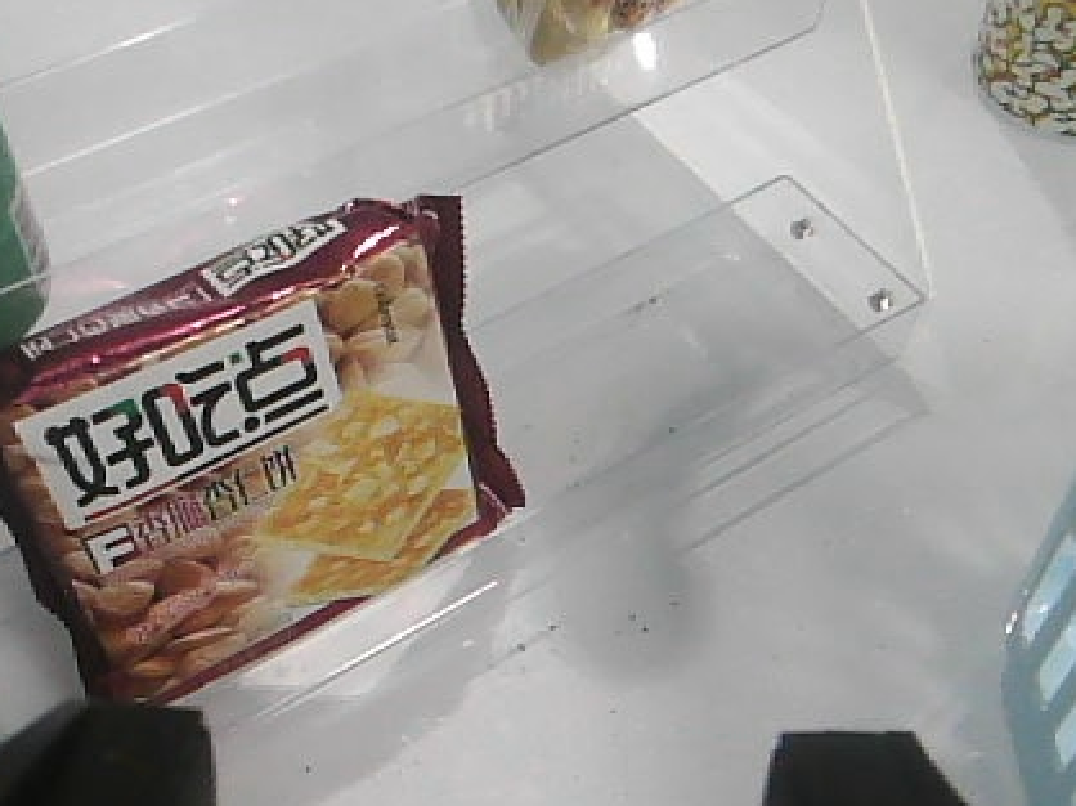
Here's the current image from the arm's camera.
The red snack pack seen at [214, 459] width?
Answer:
approximately 13.6 cm
Tell me the distance from the viewpoint to the red snack pack seen at [214, 459].
Answer:
approximately 33.7 cm
